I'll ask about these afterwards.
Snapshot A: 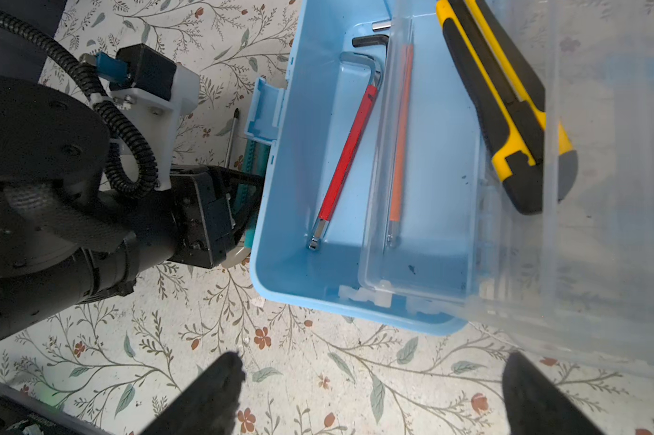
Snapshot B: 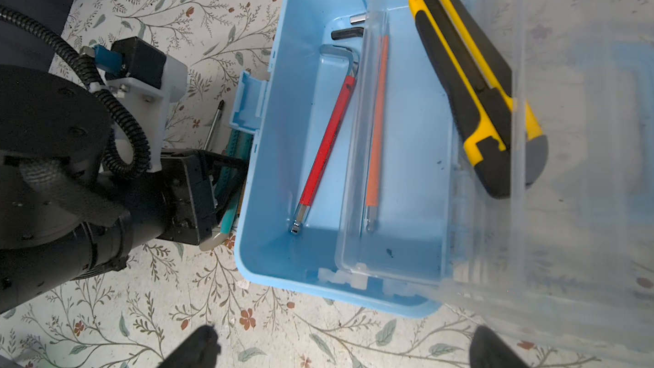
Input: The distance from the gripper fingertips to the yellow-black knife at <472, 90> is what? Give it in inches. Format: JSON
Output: {"result_in": 5.7}
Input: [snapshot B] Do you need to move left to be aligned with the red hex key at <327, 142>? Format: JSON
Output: {"result": true}
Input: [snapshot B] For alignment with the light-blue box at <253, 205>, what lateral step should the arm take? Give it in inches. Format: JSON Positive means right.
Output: {"right_in": -2.7}
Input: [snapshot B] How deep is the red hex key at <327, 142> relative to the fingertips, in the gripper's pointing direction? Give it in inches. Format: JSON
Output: {"result_in": 8.5}
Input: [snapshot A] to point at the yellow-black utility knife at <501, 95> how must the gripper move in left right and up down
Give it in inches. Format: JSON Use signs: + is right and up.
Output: {"right_in": 2.9, "up_in": 2.0}
